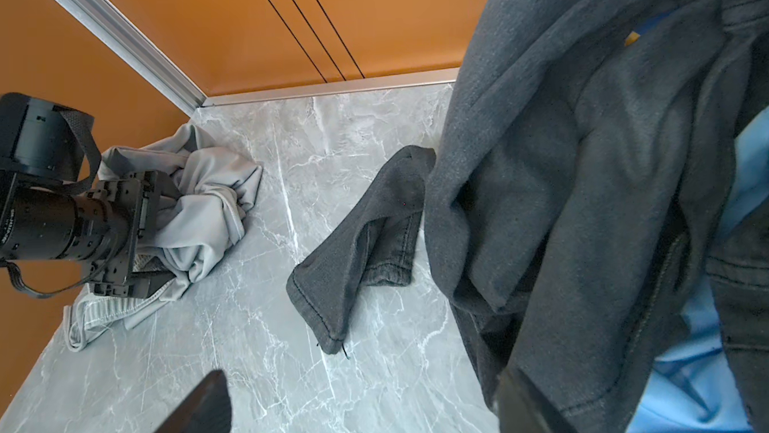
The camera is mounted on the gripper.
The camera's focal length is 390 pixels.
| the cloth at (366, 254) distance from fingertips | 244 mm |
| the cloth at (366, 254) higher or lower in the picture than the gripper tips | higher |
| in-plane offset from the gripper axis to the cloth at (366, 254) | 6 mm right, 128 mm down |
